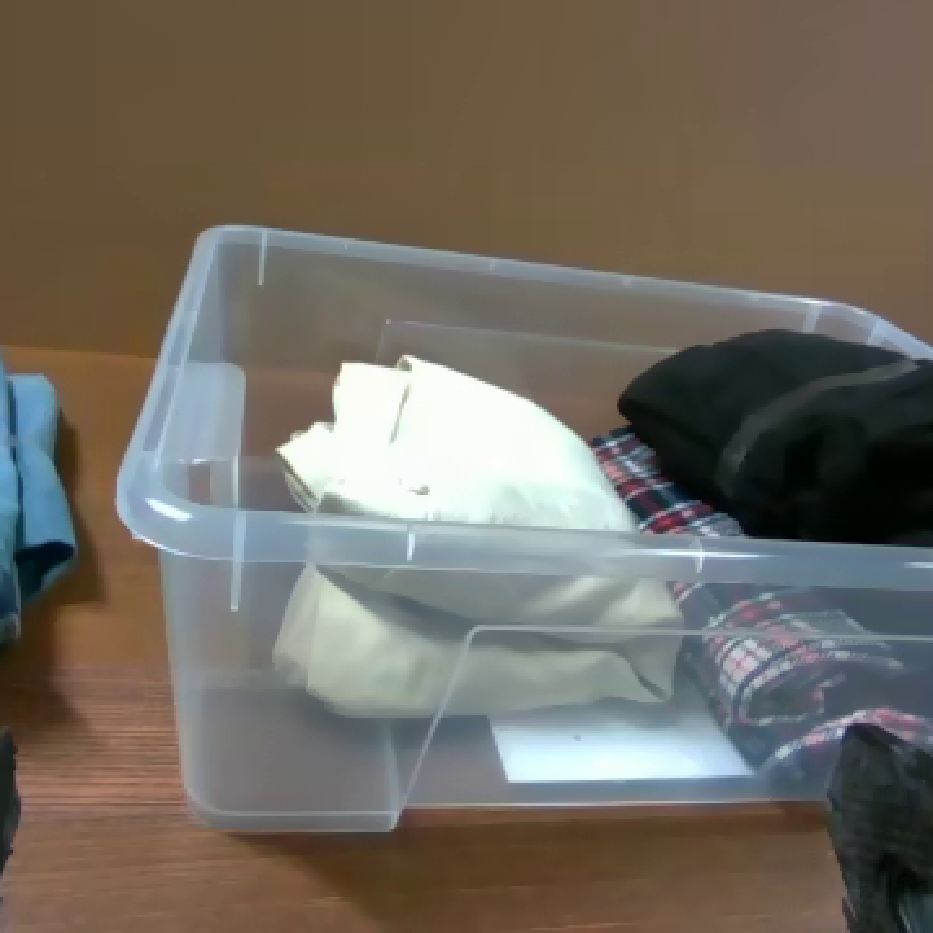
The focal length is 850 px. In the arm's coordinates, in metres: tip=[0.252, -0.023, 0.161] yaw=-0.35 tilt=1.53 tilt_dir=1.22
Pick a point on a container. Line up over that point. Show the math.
Container: pixel (299, 739)
Where the gripper would land: below the image
Gap right in the image ≈ -0.019 m
Gap up in the image ≈ 0.117 m
Image right, in the arm's axes = (cos(yaw), sin(yaw)) = (cos(-0.35), sin(-0.35)) = (0.939, -0.343)
Image up, in the arm's axes = (-sin(yaw), cos(yaw)) = (0.343, 0.939)
Move = gap right × image right + gap up × image up = -0.019 × (0.939, -0.343) + 0.117 × (0.343, 0.939) = (0.022, 0.116) m
New position = tip + move = (0.252, -0.023) + (0.022, 0.116) = (0.274, 0.093) m
Length of the move = √(0.022² + 0.116²) = 0.118 m
Lined up to begin with (within 0.02 m)? 0.118 ≥ 0.02, so no
